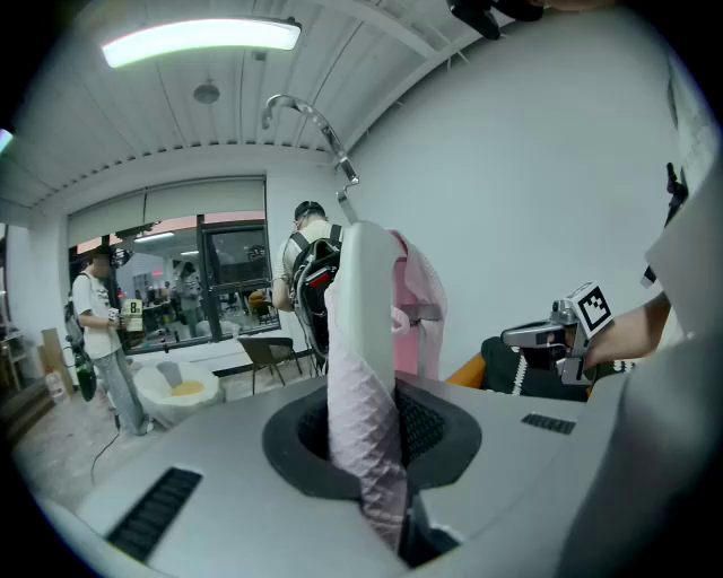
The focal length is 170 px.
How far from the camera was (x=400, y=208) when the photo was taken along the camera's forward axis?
5.400ft

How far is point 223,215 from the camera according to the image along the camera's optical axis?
1870 mm

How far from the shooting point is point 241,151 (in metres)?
1.689

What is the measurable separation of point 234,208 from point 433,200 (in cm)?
253.6

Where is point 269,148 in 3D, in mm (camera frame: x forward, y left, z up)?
(1893, 1369, 2074)

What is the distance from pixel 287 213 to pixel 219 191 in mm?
1096

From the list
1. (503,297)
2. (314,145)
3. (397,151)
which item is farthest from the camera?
(314,145)

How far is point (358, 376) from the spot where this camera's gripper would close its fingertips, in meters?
0.040

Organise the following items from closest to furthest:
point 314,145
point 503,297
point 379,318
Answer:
point 379,318 < point 503,297 < point 314,145

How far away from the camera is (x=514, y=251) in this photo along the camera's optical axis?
886mm

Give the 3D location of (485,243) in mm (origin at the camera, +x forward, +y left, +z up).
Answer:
(1044, -881, 327)

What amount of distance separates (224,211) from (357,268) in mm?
2836

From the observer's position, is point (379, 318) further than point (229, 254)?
No

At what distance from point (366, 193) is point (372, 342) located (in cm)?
235.7

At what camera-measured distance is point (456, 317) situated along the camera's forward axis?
4.226ft

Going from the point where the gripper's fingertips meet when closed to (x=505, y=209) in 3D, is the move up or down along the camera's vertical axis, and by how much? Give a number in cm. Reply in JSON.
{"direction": "up", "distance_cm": 59.0}

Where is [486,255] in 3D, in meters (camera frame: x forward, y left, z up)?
(1.052, -0.889, 0.237)

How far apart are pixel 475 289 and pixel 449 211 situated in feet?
2.169

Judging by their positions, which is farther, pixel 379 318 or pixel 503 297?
pixel 503 297

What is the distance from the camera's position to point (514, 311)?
919mm

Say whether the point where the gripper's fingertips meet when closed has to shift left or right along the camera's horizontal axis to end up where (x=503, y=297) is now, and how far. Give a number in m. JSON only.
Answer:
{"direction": "right", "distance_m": 0.970}

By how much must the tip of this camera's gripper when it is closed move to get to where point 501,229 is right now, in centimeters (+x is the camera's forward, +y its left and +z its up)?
(82.6, -93.7, 45.7)

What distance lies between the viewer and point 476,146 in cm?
91.6

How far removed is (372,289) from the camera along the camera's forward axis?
0.095 metres

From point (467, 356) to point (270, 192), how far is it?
2982 mm

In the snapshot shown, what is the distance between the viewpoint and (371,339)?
0.085m
